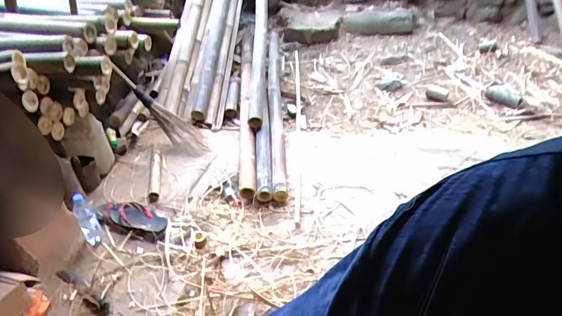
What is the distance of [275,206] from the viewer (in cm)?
185.8

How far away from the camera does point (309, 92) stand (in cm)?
262.1

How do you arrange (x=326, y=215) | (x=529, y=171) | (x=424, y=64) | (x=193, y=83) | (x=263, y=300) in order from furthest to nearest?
(x=424, y=64) → (x=193, y=83) → (x=326, y=215) → (x=263, y=300) → (x=529, y=171)

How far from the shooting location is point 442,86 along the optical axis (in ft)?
8.429

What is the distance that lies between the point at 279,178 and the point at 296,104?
2.451 ft

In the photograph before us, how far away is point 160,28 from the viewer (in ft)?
7.834

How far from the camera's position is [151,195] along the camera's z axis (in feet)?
6.187

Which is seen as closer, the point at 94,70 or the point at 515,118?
the point at 94,70

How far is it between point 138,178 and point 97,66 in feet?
2.092

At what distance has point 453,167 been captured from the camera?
2.124m

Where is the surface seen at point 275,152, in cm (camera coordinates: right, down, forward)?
(-2.7, -2.5, 206.4)

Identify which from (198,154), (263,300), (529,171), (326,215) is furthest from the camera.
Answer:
(198,154)

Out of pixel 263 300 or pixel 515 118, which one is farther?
pixel 515 118

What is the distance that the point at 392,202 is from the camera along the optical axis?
6.294 feet

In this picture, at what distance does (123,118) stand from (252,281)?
119.8 cm

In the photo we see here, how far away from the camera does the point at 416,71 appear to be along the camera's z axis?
2.756m

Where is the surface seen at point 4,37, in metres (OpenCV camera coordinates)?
(-0.986, -0.428, 1.554)

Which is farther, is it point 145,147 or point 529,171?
point 145,147

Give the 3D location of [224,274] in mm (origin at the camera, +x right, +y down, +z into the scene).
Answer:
(-209, 433, 1622)

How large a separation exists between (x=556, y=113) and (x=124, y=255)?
225.3cm

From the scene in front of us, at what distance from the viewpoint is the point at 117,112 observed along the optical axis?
2324mm

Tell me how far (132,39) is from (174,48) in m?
0.591

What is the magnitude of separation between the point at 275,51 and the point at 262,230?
123.6 centimetres
